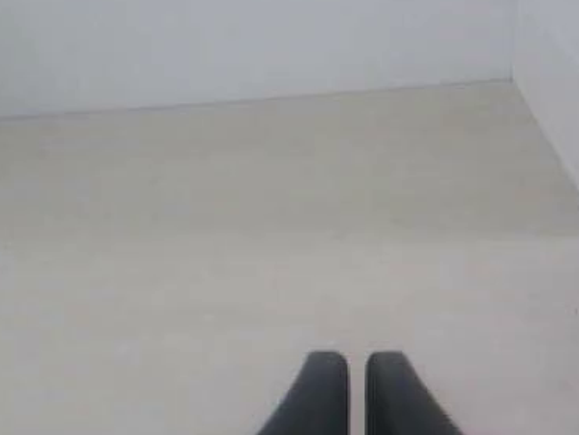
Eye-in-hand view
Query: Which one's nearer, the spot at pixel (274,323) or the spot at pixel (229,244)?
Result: The spot at pixel (274,323).
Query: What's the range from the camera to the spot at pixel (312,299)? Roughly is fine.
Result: About 17 inches.
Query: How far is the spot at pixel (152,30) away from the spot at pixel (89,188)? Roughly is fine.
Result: About 6 inches.
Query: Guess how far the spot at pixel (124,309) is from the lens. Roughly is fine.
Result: About 18 inches.
